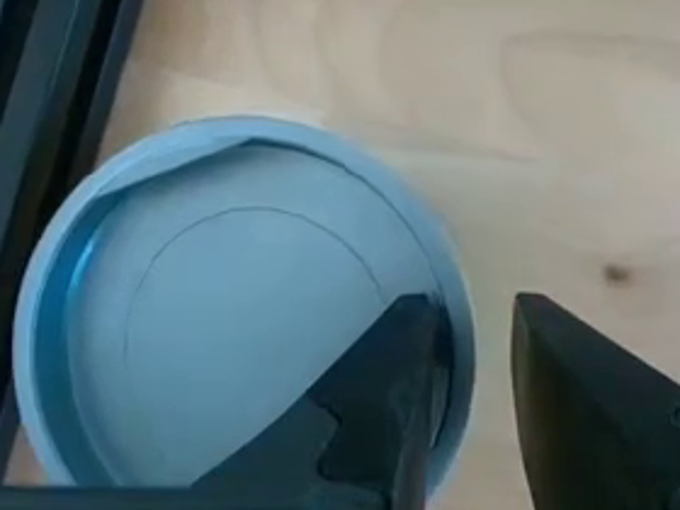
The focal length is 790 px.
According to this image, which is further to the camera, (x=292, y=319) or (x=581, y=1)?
(x=581, y=1)

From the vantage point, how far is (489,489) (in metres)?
0.134

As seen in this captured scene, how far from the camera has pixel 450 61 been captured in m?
0.137

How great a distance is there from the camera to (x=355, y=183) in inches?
4.22

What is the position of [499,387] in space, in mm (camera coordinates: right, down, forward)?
(27, 22, 135)

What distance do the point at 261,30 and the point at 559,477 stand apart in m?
0.097

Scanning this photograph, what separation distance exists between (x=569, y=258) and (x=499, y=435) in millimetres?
32

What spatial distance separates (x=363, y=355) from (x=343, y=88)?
69mm

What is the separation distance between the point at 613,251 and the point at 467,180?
27mm

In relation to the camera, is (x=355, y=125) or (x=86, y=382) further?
(x=355, y=125)

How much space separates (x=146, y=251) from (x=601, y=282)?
0.074 m

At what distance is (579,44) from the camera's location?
0.132 meters

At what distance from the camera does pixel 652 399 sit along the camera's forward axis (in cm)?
7.3

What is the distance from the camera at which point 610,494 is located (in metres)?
0.068

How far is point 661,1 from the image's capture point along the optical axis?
5.08 inches

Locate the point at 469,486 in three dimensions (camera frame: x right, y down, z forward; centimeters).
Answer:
(2.2, 3.9, 13.5)

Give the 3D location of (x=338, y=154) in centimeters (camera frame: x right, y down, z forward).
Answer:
(0.0, -1.4, 10.5)

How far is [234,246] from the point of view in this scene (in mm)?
110

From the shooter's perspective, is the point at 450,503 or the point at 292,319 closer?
the point at 292,319

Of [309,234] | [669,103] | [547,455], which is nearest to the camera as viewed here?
[547,455]

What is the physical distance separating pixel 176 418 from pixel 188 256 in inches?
0.89

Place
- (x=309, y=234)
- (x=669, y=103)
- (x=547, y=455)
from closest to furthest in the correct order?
(x=547, y=455) → (x=309, y=234) → (x=669, y=103)

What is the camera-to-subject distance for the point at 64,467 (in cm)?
11.1
